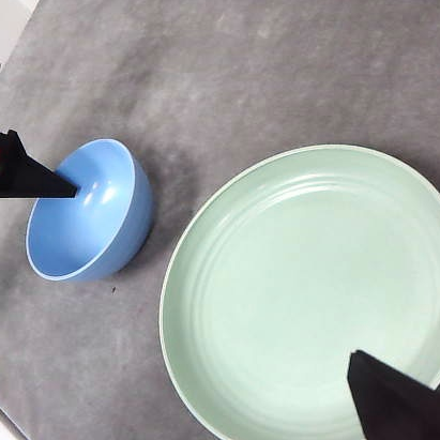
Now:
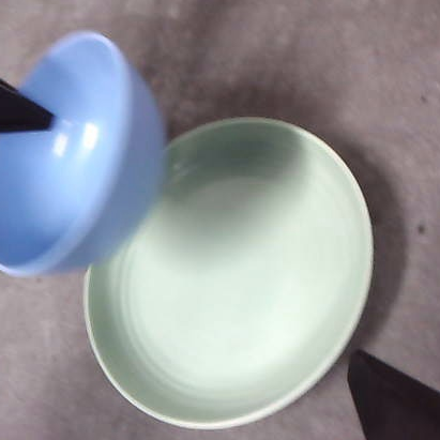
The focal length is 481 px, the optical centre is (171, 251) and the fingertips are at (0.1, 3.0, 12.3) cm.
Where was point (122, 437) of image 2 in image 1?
out of view
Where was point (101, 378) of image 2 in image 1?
[169, 393]
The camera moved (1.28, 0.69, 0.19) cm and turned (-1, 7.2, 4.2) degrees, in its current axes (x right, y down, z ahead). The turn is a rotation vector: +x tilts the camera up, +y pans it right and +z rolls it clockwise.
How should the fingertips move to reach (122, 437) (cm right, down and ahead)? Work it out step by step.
In image 1: out of view, so can't triangulate
Estimated depth ≈ 32.8 cm
Right of the camera = (x − centre x) × depth / focal length = (122 − 171) × 32.8 / 481 = -3.3 cm
Down from the camera = (y − centre y) × depth / focal length = (437 − 251) × 32.8 / 481 = 12.7 cm
From the fingertips = (right, down, depth) − fingertips = (-3.3, 12.7, 32.8) − (0.1, 3.0, 12.3) = (-3.4, 9.7, 20.5) cm
If I closed now, would that point be between the fingertips? no
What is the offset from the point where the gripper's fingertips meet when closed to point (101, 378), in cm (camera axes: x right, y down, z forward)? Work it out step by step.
In image 1: (169, 393)
Lens distortion: small
Without the rotation = (169, 393) rotated by (1, -7.2, -4.2) degrees = (119, 387)
Disparity in x = 119 − 101 = 18 px
Pixels from centre = 119 − 171 = -52 px
Depth = (focal length × move right − pixels from centre × move ahead) / disparity = (481 × 1.28 − (-52) × 0.19) / 18 = (615.68 − (-9.88)) / 18 = 625.56 / 18 = 34.8 cm
Right of the camera = (x − centre x) × depth / focal length = (101 − 171) × 34.8 / 481 = -5.1 cm
Down from the camera = (y − centre y) × depth / focal length = (378 − 251) × 34.8 / 481 = 9.2 cm
From the fingertips = (right, down, depth) − fingertips = (-5.1, 9.2, 34.8) − (0.1, 3.0, 12.3) = (-5.2, 6.2, 22.5) cm
If I closed now, would that point be between the fingertips? no
